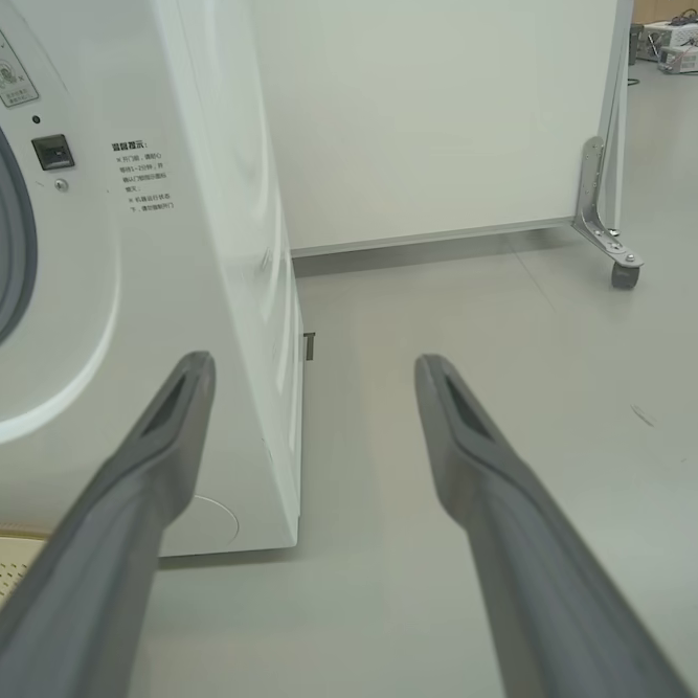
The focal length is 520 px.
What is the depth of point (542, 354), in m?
0.827
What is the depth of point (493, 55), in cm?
89.1
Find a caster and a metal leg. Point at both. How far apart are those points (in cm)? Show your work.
Caster: pixel (623, 272), depth: about 93.0 cm
Metal leg: pixel (590, 228), depth: about 101.9 cm
Difference in the image plane: about 9.7 cm
Depth difference = 101.9 - 93.0 = 8.9 cm
Total distance = sqrt(difference in the image plane^2 + depth difference^2) = sqrt(9.7^2 + 8.9^2) = 13.2 cm
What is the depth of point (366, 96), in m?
0.922
